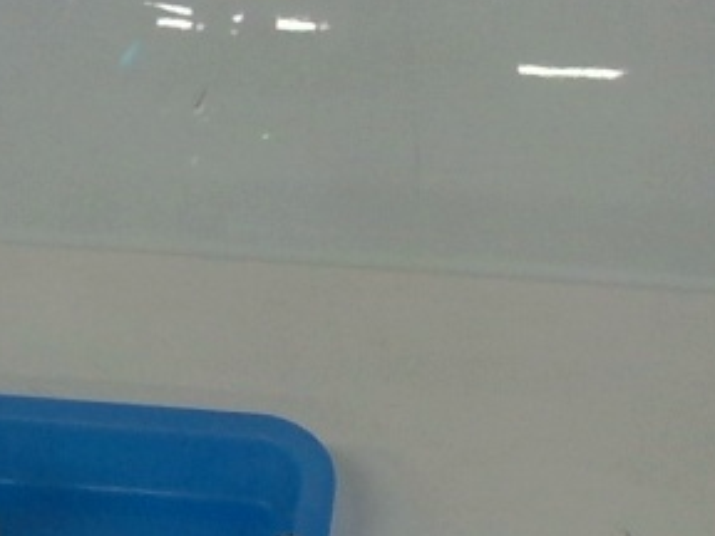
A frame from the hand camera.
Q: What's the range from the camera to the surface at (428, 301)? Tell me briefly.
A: Its depth is about 0.520 metres.
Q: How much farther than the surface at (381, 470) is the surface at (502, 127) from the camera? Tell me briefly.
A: Something like 0.106 metres.
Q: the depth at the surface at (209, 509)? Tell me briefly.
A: 0.401 metres from the camera.
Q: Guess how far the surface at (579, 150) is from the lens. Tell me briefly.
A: 0.530 metres, roughly.
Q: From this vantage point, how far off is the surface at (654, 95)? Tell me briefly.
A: It's roughly 0.519 metres from the lens.
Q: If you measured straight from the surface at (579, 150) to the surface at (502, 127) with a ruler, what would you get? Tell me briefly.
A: About 0.042 metres, straight-line.
